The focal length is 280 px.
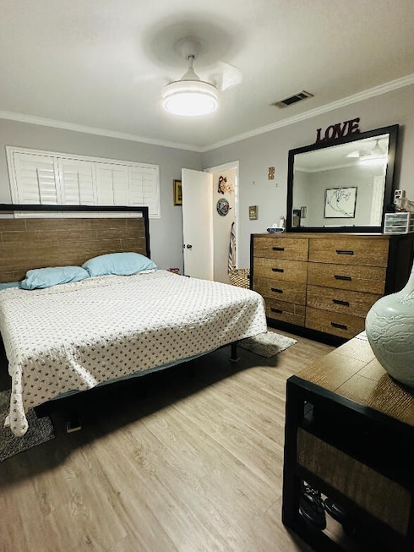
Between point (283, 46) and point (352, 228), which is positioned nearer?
point (283, 46)

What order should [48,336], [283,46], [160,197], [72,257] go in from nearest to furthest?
[48,336] → [283,46] → [72,257] → [160,197]

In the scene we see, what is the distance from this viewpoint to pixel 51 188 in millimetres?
3262

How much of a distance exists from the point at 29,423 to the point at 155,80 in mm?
2803

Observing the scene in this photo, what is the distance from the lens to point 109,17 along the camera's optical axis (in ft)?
5.42

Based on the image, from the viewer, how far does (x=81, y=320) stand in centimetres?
188

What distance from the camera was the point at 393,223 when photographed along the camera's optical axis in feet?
8.87

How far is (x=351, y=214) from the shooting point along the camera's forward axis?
3.16m

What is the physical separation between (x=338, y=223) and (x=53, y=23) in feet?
9.87

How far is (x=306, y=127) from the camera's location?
11.2ft

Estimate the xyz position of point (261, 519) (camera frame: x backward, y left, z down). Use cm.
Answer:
(-125, -23, 106)

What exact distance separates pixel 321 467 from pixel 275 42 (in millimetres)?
2488

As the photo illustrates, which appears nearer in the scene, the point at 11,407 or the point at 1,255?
the point at 11,407

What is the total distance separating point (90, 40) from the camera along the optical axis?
6.03 feet

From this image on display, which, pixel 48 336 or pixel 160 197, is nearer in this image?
pixel 48 336

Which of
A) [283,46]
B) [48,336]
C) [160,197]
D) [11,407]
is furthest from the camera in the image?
[160,197]

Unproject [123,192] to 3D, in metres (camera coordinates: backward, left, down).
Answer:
(-3.86, 1.17, -1.15)

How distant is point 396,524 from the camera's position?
91cm

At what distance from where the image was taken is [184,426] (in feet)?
5.94

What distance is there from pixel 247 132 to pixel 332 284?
2394mm

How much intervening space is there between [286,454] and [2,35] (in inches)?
111

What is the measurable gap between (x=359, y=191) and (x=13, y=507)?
3.63m

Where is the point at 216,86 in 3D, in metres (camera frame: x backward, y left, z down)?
(-2.58, -0.07, -1.70)
